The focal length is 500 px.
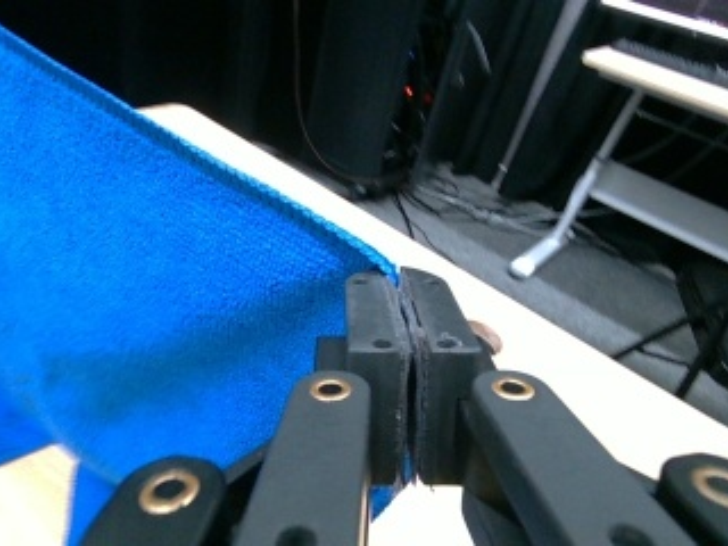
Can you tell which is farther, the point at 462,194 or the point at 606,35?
the point at 462,194

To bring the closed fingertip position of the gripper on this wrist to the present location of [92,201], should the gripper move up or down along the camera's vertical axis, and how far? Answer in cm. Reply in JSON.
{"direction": "up", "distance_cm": 3.1}

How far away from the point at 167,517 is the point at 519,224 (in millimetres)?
2187

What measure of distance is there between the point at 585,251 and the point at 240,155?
1.824 metres

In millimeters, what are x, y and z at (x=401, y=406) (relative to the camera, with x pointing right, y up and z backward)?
(6, -21, -77)

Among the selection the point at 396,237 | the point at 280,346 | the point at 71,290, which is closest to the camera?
the point at 280,346

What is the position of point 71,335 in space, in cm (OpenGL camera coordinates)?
(-11.2, -2.4, -18.7)

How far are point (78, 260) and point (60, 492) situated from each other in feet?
0.582

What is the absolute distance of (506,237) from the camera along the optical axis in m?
2.031

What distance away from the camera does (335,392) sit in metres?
0.070

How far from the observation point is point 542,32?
1901mm

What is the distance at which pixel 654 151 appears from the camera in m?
1.843

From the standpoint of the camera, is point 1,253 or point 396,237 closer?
point 1,253

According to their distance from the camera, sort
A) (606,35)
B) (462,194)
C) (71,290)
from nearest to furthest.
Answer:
1. (71,290)
2. (606,35)
3. (462,194)

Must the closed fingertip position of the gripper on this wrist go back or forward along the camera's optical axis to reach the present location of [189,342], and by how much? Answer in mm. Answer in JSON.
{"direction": "forward", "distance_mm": 53}

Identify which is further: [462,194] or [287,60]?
[462,194]

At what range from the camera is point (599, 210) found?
2070 millimetres

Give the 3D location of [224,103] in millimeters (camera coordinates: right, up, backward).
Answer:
(-479, 580, -1678)

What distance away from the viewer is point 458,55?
1650 millimetres

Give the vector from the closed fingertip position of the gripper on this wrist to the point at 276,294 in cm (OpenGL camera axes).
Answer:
(-3.1, 0.0, -2.8)

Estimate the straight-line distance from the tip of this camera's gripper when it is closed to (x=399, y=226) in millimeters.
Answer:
1794

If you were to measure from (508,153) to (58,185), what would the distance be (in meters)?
2.225

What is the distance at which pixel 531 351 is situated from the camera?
47.1 centimetres

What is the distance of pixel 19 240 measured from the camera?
183 mm

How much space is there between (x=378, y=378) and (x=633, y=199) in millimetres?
2029

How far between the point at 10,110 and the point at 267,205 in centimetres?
10.8

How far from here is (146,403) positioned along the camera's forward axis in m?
0.182
